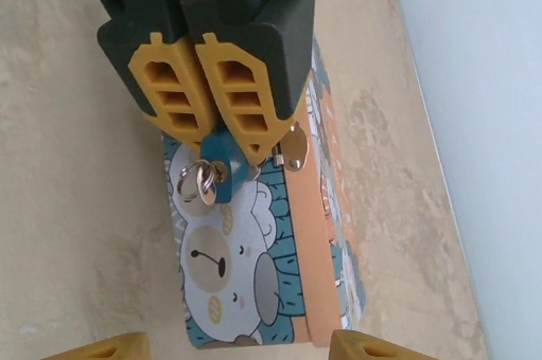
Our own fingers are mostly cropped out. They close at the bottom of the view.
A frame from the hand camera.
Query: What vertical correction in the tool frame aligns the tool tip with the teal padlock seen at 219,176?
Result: Jog 1.4 cm up.
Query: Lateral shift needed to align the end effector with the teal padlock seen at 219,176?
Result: 0.8 cm to the left, approximately.
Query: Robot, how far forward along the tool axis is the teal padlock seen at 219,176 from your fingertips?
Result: Close to 6.7 cm.
